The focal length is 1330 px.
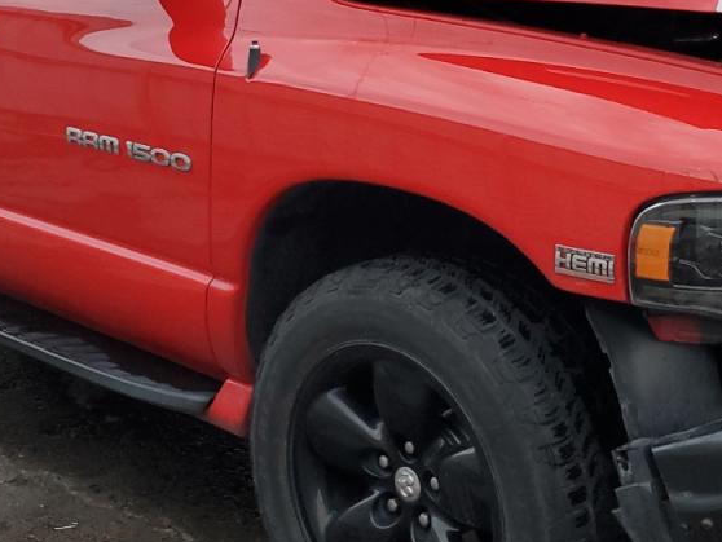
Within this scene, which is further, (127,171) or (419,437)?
(127,171)

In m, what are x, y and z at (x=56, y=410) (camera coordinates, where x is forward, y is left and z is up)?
(4.14, 0.93, -0.42)

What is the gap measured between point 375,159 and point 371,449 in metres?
0.55

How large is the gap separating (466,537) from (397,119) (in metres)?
0.77

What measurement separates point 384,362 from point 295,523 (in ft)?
1.45

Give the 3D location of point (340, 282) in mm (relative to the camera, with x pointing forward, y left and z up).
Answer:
(2506, 37, -21)

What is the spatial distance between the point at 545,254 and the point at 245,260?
805mm

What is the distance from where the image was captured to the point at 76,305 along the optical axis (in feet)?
10.8

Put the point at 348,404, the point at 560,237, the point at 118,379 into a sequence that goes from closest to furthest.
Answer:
the point at 560,237, the point at 348,404, the point at 118,379

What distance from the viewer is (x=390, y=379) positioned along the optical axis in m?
2.44

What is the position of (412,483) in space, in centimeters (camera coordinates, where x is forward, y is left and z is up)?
(248, -9, -39)

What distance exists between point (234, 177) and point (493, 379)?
2.47 feet

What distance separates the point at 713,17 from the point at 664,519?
0.83 metres

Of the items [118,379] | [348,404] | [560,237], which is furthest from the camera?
[118,379]

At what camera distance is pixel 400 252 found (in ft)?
8.47

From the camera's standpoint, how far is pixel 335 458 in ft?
8.51

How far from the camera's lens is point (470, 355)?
7.36 ft

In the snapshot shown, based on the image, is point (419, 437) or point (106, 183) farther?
point (106, 183)

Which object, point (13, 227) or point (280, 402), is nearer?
point (280, 402)

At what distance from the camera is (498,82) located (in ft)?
7.34

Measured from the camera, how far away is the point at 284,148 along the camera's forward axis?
255cm

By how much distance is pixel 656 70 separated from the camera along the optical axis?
2135mm

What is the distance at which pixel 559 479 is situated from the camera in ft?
7.19
